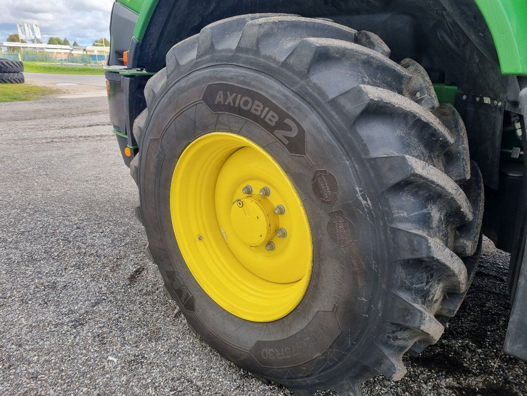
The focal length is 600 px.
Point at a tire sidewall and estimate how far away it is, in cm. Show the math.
Location: (333, 255)
Endpoints: (190, 73), (337, 363)
Size in the image = √((337 − 190)² + (363 − 73)²) = 325 px
Real size ≈ 128.9 cm
Depth = focal length × real size / size in the image = 600 × 128.9 / 325 = 238.0 cm
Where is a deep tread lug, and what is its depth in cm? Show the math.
Location: (342, 66)
Endpoints: (287, 56), (408, 77)
Size in the image = √((408 − 287)² + (77 − 56)²) = 123 px
Real size ≈ 44.7 cm
Depth = focal length × real size / size in the image = 600 × 44.7 / 123 = 218.0 cm
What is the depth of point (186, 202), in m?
2.865
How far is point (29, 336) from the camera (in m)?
2.993
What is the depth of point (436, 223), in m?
2.167
